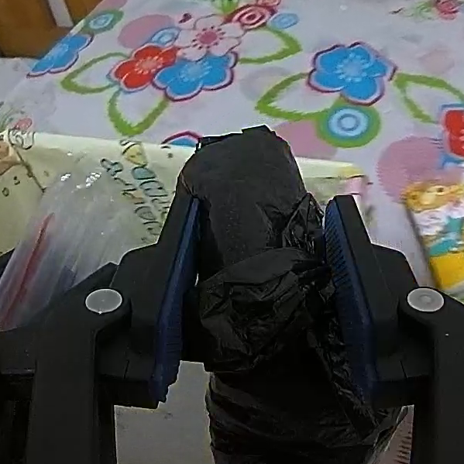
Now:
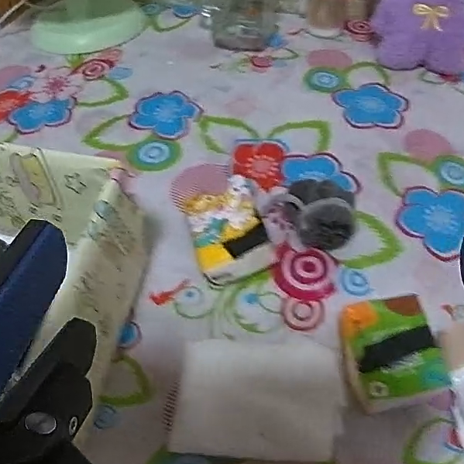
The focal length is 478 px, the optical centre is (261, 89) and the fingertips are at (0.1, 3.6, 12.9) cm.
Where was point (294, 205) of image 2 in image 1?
out of view
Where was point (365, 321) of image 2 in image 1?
out of view
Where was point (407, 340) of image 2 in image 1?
out of view
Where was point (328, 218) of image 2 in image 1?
out of view
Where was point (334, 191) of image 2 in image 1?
out of view
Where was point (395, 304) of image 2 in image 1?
out of view
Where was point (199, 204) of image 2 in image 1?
[427, 198]
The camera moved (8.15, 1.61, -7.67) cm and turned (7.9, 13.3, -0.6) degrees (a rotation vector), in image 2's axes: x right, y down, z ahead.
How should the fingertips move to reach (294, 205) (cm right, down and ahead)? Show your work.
Match in image 1: out of view, so can't triangulate
Depth ≈ 35.2 cm
Right of the camera ≈ 2.5 cm
Down from the camera ≈ 8.8 cm
Offset = (right, down, depth) − fingertips = (2.5, 8.8, 35.2) − (0.1, 3.6, 12.9) = (2.4, 5.2, 22.3) cm
Between the fingers? no
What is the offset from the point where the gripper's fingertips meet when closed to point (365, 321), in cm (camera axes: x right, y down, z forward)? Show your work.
Match in image 1: out of view, so can't triangulate
Depth ≈ 26.5 cm
Right of the camera ≈ 6.4 cm
Down from the camera ≈ 14.3 cm
Offset = (right, down, depth) − fingertips = (6.4, 14.3, 26.5) − (0.1, 3.6, 12.9) = (6.3, 10.7, 13.6) cm
Between the fingers? no
